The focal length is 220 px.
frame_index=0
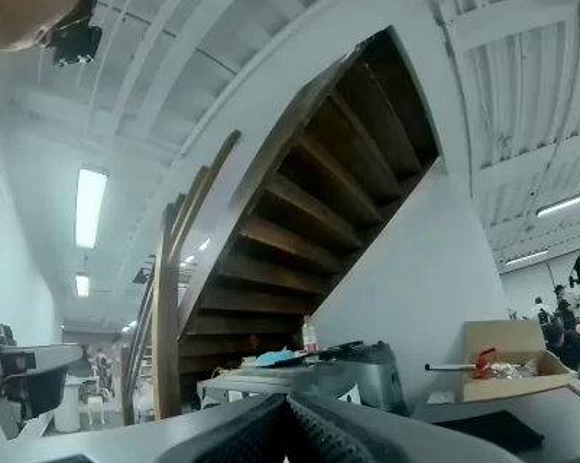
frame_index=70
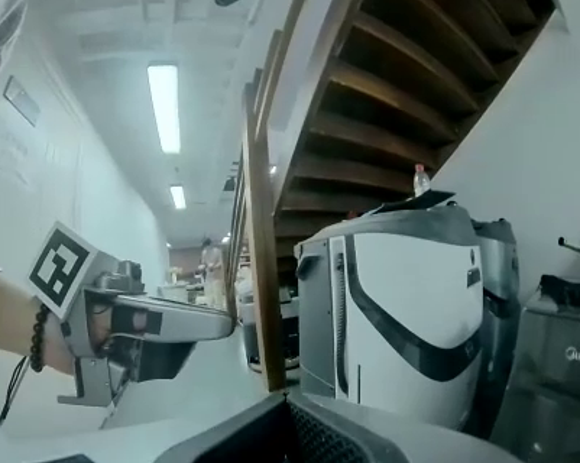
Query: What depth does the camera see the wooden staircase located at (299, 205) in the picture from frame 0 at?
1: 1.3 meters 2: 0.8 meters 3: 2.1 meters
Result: 1
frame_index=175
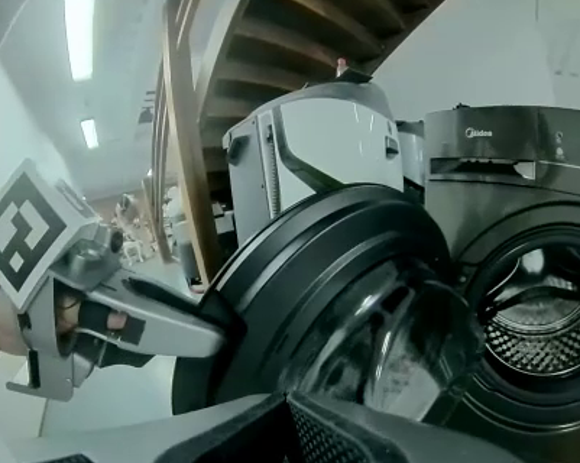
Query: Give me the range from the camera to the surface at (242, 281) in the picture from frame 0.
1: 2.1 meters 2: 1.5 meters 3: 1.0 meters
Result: 2
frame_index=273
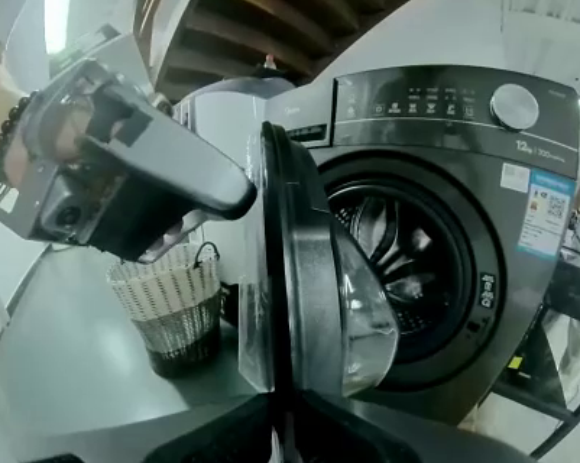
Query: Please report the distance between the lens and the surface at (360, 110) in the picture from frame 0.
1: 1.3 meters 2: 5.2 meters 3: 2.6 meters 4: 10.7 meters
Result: 1
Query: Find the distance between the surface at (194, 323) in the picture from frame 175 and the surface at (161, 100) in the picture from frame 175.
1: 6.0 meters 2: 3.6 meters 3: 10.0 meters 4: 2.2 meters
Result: 4
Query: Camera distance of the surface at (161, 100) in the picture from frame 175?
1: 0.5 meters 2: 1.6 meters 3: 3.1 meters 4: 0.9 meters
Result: 2
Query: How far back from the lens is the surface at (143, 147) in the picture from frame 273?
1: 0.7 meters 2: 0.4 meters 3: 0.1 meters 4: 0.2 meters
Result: 3
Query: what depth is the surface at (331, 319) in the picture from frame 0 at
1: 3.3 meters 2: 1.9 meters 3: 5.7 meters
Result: 2
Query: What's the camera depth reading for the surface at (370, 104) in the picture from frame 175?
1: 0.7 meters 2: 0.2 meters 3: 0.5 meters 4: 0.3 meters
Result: 1
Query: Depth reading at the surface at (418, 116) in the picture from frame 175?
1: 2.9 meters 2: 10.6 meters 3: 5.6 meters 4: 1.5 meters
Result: 4
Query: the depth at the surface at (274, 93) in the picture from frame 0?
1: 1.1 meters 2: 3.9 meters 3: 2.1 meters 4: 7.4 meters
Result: 1
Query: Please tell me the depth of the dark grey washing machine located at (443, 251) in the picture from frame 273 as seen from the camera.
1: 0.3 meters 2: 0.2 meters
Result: 1
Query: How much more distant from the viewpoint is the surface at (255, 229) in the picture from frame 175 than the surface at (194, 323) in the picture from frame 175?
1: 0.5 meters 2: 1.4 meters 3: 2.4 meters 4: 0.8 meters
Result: 4
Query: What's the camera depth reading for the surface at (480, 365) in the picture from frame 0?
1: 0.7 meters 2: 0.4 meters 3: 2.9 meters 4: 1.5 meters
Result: 1
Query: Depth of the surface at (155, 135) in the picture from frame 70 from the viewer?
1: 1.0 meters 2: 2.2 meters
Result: 2
